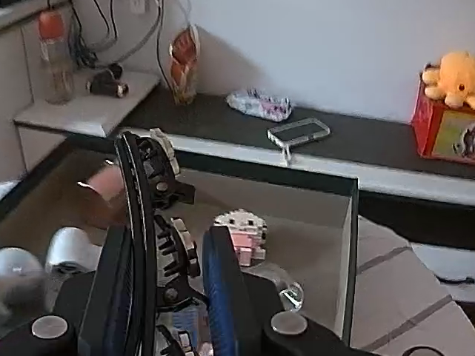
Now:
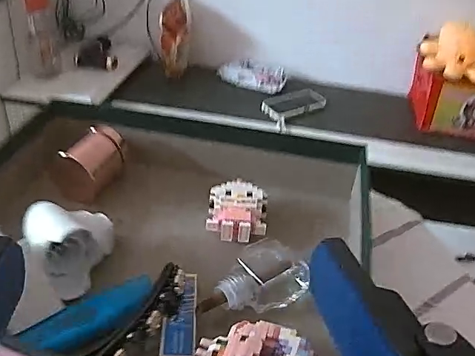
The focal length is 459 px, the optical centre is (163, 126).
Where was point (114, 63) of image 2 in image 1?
[125, 91]
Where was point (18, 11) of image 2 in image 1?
[32, 38]
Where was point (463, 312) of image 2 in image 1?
[442, 331]
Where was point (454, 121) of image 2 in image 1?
[455, 147]
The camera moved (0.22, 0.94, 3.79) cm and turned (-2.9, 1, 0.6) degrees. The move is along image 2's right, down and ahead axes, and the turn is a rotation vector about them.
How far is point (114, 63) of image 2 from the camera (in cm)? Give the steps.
In image 1: (125, 91)
Lens distortion: small
Without the rotation = (125, 91) rotated by (2.9, -1, -0.6) degrees = (116, 68)
Parallax in y = 68 - 63 = 5 px, too small to triangulate
Depth by eye ≈ 125.8 cm
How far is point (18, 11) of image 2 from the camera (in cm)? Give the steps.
In image 1: (32, 38)
Lens distortion: too large to triangulate
Depth by eye ≈ 116.3 cm
